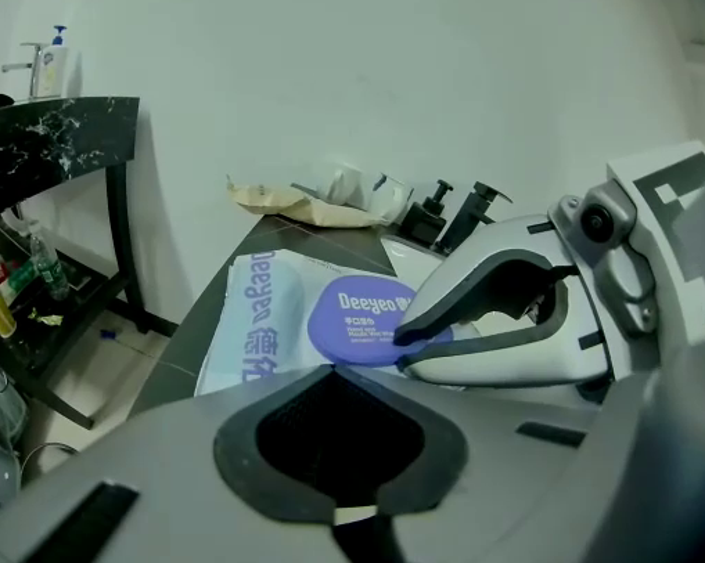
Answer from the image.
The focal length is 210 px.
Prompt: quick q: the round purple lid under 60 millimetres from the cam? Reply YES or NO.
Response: NO

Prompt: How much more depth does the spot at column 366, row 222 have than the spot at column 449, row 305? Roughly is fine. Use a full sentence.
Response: Compared with the spot at column 449, row 305, the spot at column 366, row 222 is farther from the lens by 252 millimetres.

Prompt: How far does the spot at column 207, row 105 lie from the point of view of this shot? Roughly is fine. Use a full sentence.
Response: In camera coordinates, the spot at column 207, row 105 has a depth of 293 millimetres.

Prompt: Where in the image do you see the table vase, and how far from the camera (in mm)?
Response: I can't spot any table vase.

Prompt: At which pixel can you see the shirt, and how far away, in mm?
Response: I'd need a view that shows the shirt, and this one doesn't.

